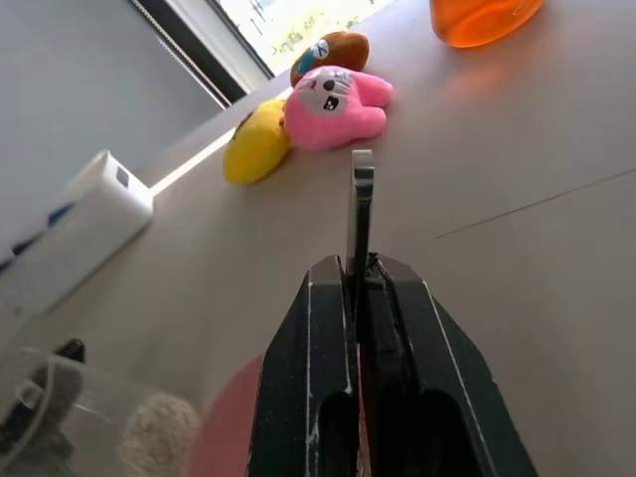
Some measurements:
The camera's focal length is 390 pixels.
Input: How far is the spot at pixel [527, 27] from where the picture was taken, in cm? Leave out the unit.
Output: 26.9
Input: Between the spot at pixel [333, 148] and the spot at pixel [246, 64], how much farther out is the latter, in cm? Leave out the unit.
Output: 72.2
Input: Farther one, the spot at pixel [362, 107] or the spot at pixel [438, 354]?
Output: spot at pixel [362, 107]
Input: Tell me the distance from the viewpoint to the spot at pixel [155, 414]. [cm] Leave out the unit.
Output: 23.8
Input: What is the distance between the camera and the spot at pixel [60, 36], in cm? Leave out the unit.
Output: 81.7
Input: Between the spot at pixel [438, 354] and the spot at pixel [60, 36], how far is it, in cm? Leave out the unit.
Output: 103.3
Input: How long would a straight line from the spot at pixel [155, 414] to the spot at pixel [246, 64] be, in cm? Leave out the unit.
Output: 100.0
Input: Kindly provide the distance between the spot at pixel [527, 27] and the spot at pixel [362, 107]. [cm] Leave out the unit.
Output: 12.3
